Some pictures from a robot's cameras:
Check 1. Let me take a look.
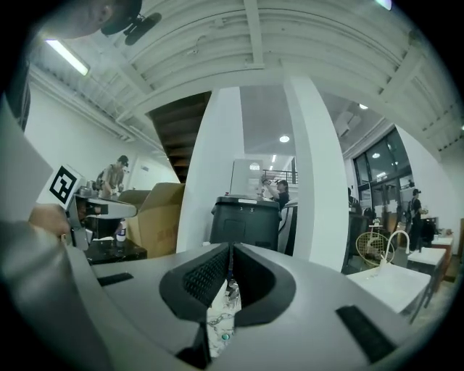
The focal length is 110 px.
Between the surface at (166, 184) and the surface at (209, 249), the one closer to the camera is the surface at (209, 249).
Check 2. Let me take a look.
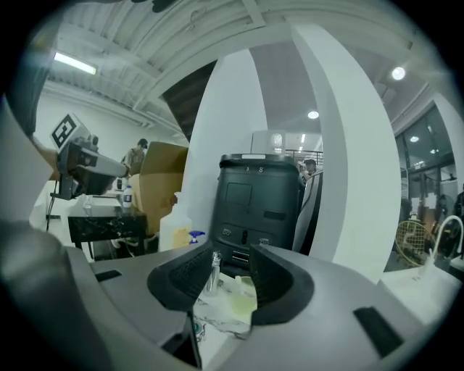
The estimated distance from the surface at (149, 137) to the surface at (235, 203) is 3.26 meters.
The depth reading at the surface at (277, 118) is 4.74 meters.
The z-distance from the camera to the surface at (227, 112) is 1.03 meters.
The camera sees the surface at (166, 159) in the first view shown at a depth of 3.32 meters.
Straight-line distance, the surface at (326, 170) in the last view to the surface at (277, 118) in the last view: 5.81 meters.
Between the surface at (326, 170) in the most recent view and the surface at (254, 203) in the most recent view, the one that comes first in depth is the surface at (326, 170) in the most recent view.
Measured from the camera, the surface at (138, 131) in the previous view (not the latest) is 1.83 meters away.
